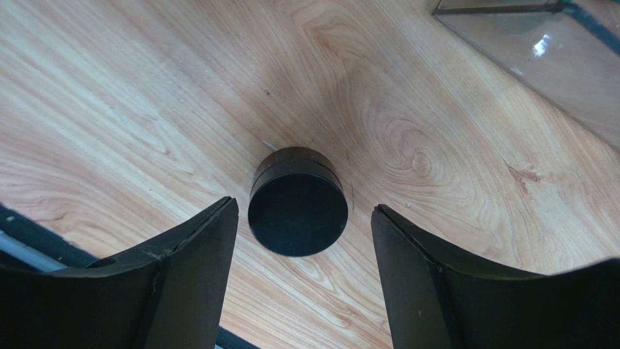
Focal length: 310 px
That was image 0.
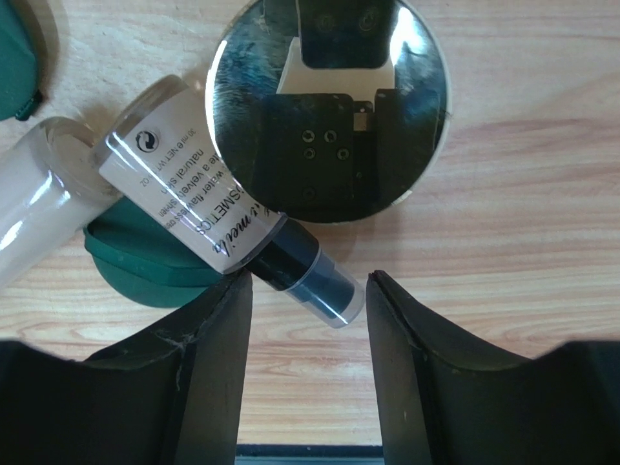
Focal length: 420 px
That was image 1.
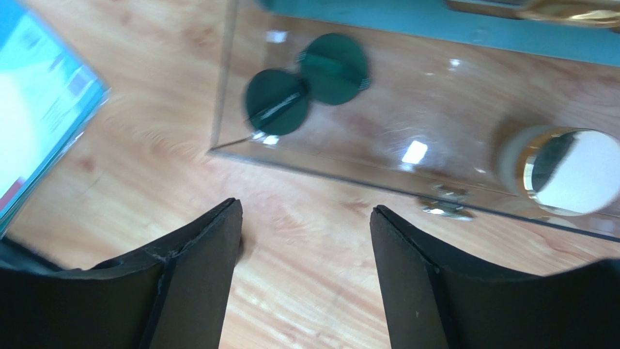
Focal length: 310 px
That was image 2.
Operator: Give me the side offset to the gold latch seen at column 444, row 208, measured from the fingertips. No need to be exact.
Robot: right 0.10 metres
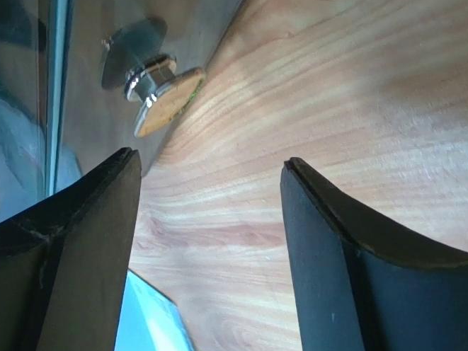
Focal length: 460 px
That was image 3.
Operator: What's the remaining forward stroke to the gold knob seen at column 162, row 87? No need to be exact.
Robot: about 0.03 metres
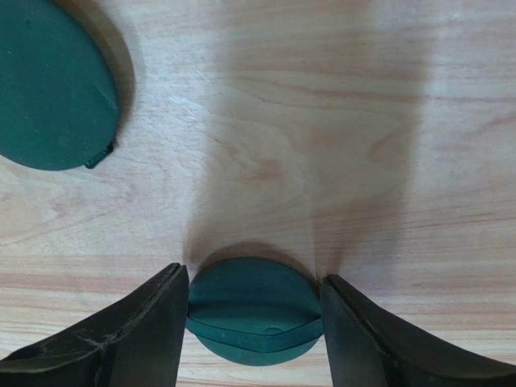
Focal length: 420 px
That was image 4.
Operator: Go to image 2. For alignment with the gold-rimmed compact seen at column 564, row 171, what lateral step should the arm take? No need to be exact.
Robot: right 0.16 metres
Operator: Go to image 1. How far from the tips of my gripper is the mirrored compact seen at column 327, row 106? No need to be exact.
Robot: about 0.07 metres
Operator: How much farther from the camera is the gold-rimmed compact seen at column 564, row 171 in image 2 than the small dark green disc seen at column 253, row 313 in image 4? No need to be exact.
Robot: 0.05 metres
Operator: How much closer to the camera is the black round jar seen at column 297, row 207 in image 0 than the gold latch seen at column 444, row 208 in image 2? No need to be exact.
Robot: 0.09 metres
